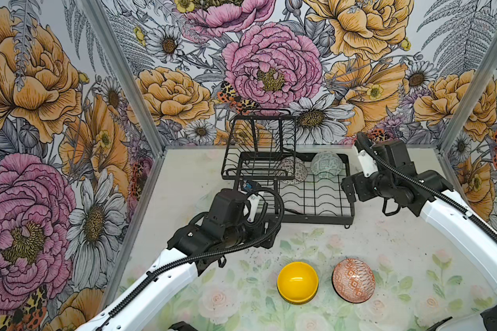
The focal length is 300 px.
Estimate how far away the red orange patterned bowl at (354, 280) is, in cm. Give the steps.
Actual span: about 12.4 cm
Opposite edges: (331, 280), (376, 280)
Span in pixels = 376 - 331 = 45 px
Distance = focal length * actual span / span in pixels = 300 * 12.4 / 45 = 82.7 cm
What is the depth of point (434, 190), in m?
0.536
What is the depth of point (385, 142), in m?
0.640
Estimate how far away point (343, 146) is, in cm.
129.4
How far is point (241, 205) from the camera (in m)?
0.598
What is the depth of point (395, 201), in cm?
60.2
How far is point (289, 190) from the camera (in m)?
1.084
